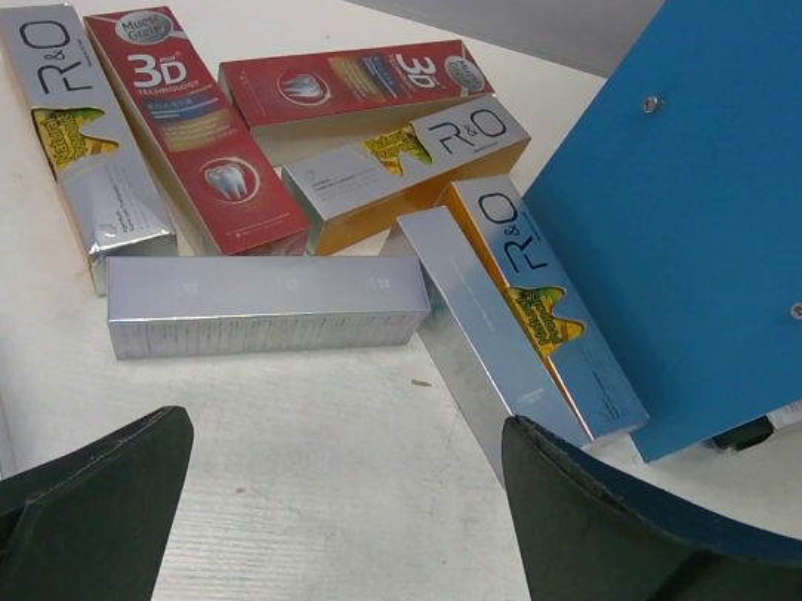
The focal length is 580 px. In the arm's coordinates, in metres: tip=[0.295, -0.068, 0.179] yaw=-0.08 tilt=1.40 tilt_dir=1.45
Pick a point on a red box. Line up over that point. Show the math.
Red box: at (305, 104)
Going straight down, the gripper lands at: (268, 548)
Offset right in the picture ≈ -0.008 m (as if seen from straight overhead; perspective puts the point's pixel right of the landing spot)
Offset up in the picture ≈ 0.267 m
Picture right, in the arm's axes = (cos(yaw), sin(yaw)) = (cos(-0.08), sin(-0.08)) = (0.997, -0.080)
Picture up, in the arm's axes = (-sin(yaw), cos(yaw)) = (0.080, 0.997)
Move = offset right × picture right + offset up × picture up = -0.008 × (0.997, -0.080) + 0.267 × (0.080, 0.997) = (0.013, 0.267) m
Goal = tip + move = (0.295, -0.068) + (0.013, 0.267) = (0.308, 0.199) m
Distance to move = √(0.013² + 0.267²) = 0.267 m
Lined up before moving (within 0.02 m)? 0.267 ≥ 0.02, so no
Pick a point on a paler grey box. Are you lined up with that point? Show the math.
Paler grey box: at (111, 200)
Going straight down, the gripper lands at: (268, 548)
Offset right in the picture ≈ -0.104 m
Offset up in the picture ≈ 0.161 m
Picture right, in the arm's axes = (cos(yaw), sin(yaw)) = (cos(-0.08), sin(-0.08)) = (0.997, -0.080)
Picture up, in the arm's axes = (-sin(yaw), cos(yaw)) = (0.080, 0.997)
Move = offset right × picture right + offset up × picture up = -0.104 × (0.997, -0.080) + 0.161 × (0.080, 0.997) = (-0.091, 0.169) m
Goal = tip + move = (0.295, -0.068) + (-0.091, 0.169) = (0.204, 0.101) m
Distance to move = √((-0.091)² + 0.169²) = 0.192 m
Lined up (within 0.02 m)? 0.192 ≥ 0.02, so no
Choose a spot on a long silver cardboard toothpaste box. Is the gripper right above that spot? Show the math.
Long silver cardboard toothpaste box: at (181, 307)
Going straight down, the gripper lands at: (268, 548)
Offset right in the picture ≈ -0.058 m
Offset up in the picture ≈ 0.102 m
Picture right, in the arm's axes = (cos(yaw), sin(yaw)) = (cos(-0.08), sin(-0.08)) = (0.997, -0.080)
Picture up, in the arm's axes = (-sin(yaw), cos(yaw)) = (0.080, 0.997)
Move = offset right × picture right + offset up × picture up = -0.058 × (0.997, -0.080) + 0.102 × (0.080, 0.997) = (-0.050, 0.106) m
Goal = tip + move = (0.295, -0.068) + (-0.050, 0.106) = (0.245, 0.038) m
Distance to move = √((-0.050)² + 0.106²) = 0.117 m
Lined up (within 0.02 m)? 0.117 ≥ 0.02, so no
